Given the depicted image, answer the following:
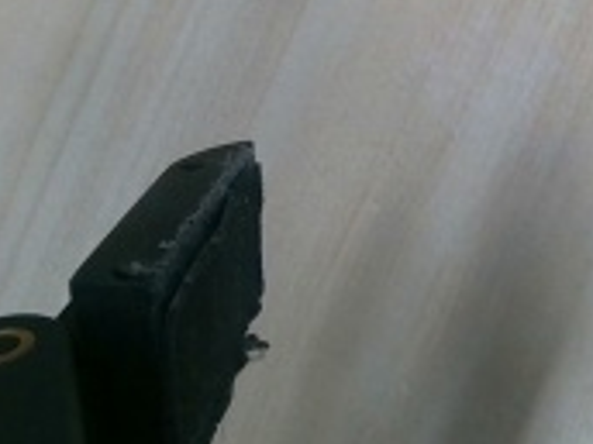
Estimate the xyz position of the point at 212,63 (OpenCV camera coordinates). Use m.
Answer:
(-0.016, -0.031, 0.147)

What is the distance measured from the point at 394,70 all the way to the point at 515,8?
0.088 ft

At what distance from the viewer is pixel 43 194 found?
150 mm

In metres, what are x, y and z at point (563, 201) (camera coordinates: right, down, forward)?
(0.050, -0.004, 0.136)

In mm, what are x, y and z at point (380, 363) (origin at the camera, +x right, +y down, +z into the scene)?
(16, 26, 140)

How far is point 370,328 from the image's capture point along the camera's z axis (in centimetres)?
14.0

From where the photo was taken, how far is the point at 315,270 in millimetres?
142

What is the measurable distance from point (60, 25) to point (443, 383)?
0.10m

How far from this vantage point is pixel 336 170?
5.61 inches

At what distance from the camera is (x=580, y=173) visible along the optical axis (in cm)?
13.6

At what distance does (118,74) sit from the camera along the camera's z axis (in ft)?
0.49

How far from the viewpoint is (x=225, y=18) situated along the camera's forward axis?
147 millimetres

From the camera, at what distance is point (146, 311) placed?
7.1 centimetres

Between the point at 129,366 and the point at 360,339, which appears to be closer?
the point at 129,366

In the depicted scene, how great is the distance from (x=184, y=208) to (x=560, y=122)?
8.4cm

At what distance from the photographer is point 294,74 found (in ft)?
0.47

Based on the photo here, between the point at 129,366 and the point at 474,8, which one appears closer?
the point at 129,366

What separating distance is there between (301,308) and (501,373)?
3.9cm

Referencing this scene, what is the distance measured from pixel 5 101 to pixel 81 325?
9.3cm
